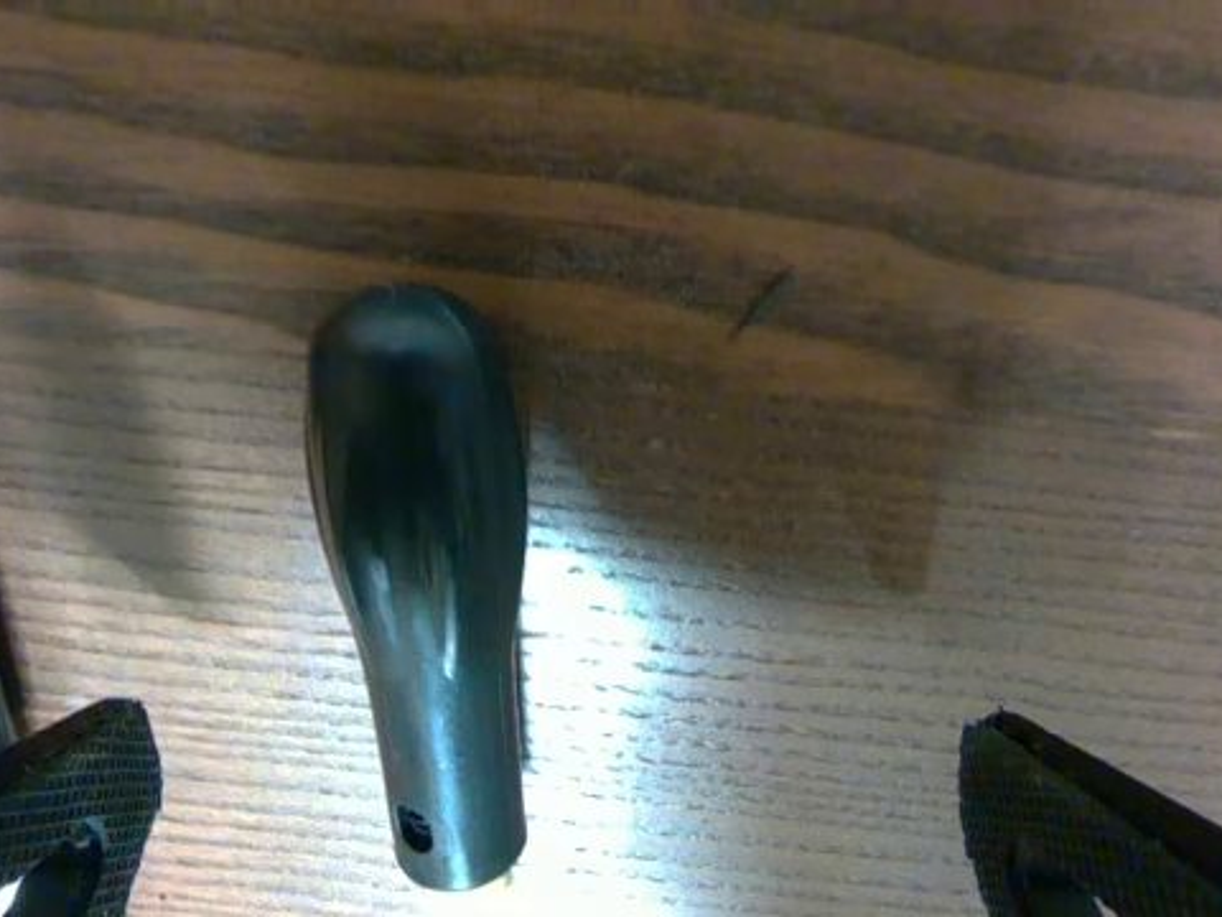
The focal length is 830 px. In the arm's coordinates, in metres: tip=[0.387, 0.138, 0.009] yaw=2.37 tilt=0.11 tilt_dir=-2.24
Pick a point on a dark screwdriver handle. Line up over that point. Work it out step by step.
Dark screwdriver handle: at (421, 612)
Where the gripper would land: (556, 652)
Offset right in the image ≈ -0.015 m
Offset up in the image ≈ 0.016 m
Image right, in the arm's axes = (cos(yaw), sin(yaw)) = (cos(2.37), sin(2.37)) = (-0.717, 0.697)
Image up, in the arm's axes = (-sin(yaw), cos(yaw)) = (-0.697, -0.717)
Move = offset right × image right + offset up × image up = -0.015 × (-0.717, 0.697) + 0.016 × (-0.697, -0.717) = (0.000, -0.022) m
New position = tip + move = (0.387, 0.138) + (0.000, -0.022) = (0.387, 0.116) m
Length of the move = √(0.000² + (-0.022)²) = 0.022 m
Lined up to begin with (within 0.02 m)? 0.022 ≥ 0.02, so no
